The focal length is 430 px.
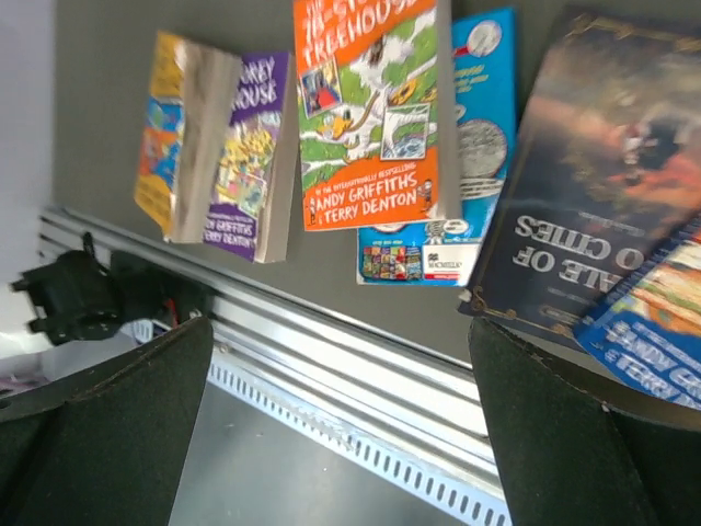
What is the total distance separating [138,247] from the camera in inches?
22.50

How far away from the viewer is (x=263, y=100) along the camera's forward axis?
0.407m

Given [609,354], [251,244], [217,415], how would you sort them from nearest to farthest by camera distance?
[609,354]
[251,244]
[217,415]

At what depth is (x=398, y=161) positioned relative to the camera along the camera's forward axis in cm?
31.1

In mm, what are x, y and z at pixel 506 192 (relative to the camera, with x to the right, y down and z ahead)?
(104, -50, 286)

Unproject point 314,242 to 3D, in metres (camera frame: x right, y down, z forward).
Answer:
(-0.035, -0.024, 0.425)

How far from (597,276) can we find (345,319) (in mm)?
222

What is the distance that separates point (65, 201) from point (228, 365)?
0.395m

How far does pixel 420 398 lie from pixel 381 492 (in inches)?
4.37

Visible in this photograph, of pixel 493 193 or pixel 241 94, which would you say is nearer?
pixel 493 193

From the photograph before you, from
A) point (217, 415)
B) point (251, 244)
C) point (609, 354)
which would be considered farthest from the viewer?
point (217, 415)

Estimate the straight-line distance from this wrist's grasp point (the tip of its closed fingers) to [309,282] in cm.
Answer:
28.9

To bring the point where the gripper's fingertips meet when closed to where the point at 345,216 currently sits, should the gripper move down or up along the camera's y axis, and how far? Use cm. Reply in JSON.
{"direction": "up", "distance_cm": 6.0}

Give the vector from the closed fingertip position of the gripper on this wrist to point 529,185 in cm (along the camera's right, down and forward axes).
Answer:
(12.3, -7.4, 13.4)

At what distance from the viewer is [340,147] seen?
34.3cm

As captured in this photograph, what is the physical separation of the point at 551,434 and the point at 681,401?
229mm

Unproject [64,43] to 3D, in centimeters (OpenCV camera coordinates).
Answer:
(-40.9, -31.9, 60.6)

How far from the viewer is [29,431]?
0.206 ft

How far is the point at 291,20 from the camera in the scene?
0.407m

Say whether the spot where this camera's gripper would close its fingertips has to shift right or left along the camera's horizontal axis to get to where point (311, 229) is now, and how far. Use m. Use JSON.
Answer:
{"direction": "left", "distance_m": 0.029}

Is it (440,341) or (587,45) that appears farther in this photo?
(440,341)

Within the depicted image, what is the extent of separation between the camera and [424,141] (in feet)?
0.973

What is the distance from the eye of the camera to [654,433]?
0.060 metres

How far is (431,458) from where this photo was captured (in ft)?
1.271

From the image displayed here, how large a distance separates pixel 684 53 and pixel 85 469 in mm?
338

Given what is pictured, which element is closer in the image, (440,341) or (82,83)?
(440,341)

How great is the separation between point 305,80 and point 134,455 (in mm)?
332
